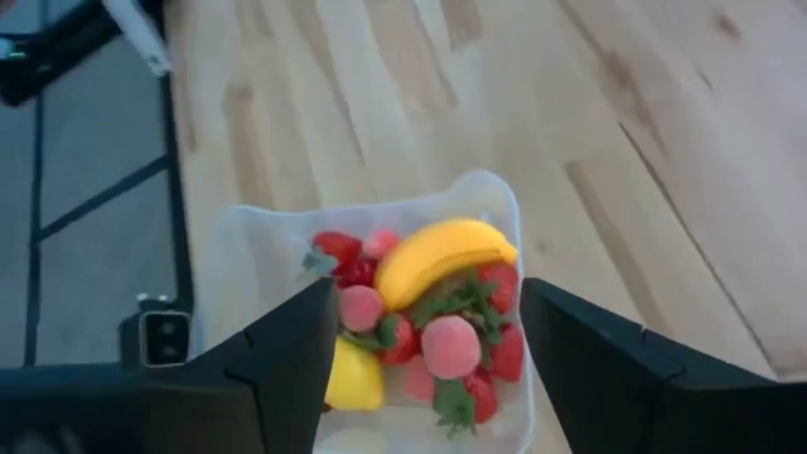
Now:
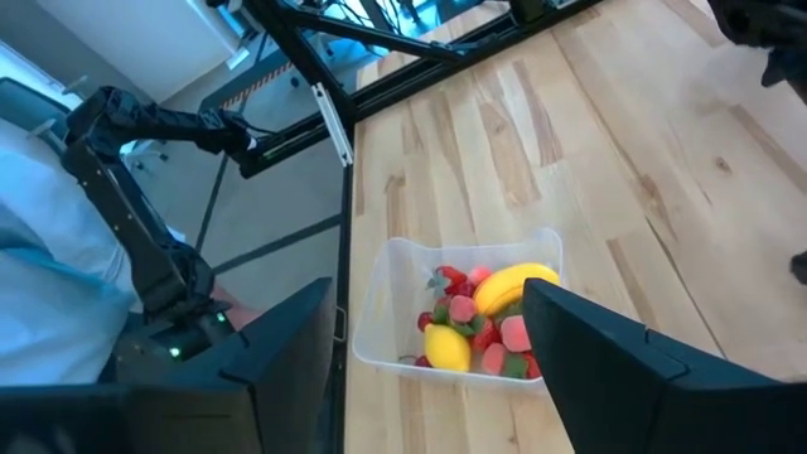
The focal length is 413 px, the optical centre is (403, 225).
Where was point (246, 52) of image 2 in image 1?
out of view
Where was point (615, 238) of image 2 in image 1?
[578, 161]
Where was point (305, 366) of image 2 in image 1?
on the gripper
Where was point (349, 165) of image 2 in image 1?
[165, 74]
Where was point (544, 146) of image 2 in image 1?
[453, 17]
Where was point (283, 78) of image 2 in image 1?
out of view
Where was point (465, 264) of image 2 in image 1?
[358, 219]
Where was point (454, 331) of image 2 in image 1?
[353, 345]
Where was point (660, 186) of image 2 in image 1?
[634, 69]
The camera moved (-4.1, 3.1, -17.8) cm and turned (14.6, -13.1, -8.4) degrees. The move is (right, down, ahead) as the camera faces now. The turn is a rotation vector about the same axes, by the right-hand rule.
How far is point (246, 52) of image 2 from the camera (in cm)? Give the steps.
Same point in image 1: out of view, so can't triangulate
Estimated depth ≈ 395.0 cm
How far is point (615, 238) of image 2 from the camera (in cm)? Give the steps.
Same point in image 1: (578, 161)
Lens distortion: small
Corrected for the turn = (578, 161) rotated by (-14.6, 13.1, 8.4) degrees = (705, 303)
Disparity in x = 705 − 615 = 90 px
Pixels from centre = 705 − 403 = 302 px
Depth = (focal length × move right − pixels from centre × move ahead) / disparity = (413 × (-4.1) − 302 × (-17.8)) / 90 = (-1693.3 − (-5375.6)) / 90 = 3682.3 / 90 = 40.9 cm
